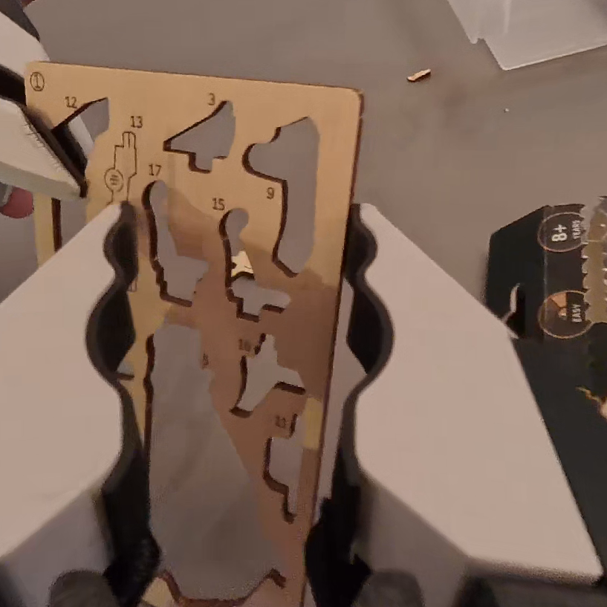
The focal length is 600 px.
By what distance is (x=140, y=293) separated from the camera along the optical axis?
0.148 metres

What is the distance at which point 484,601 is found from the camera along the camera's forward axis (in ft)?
0.219

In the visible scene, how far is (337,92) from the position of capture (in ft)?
0.402

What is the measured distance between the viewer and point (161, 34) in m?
0.384

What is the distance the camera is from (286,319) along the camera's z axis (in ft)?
0.472

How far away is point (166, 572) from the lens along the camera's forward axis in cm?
19.6

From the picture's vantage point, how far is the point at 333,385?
9.24 inches
